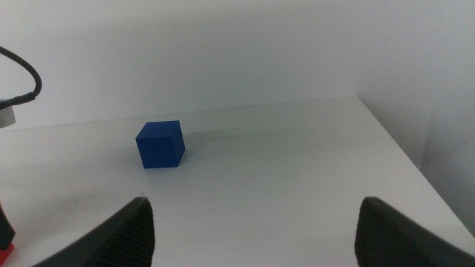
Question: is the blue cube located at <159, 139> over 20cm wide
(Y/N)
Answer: N

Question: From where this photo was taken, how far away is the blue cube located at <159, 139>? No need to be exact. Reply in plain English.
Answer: The blue cube located at <159, 139> has a depth from the camera of 46cm.

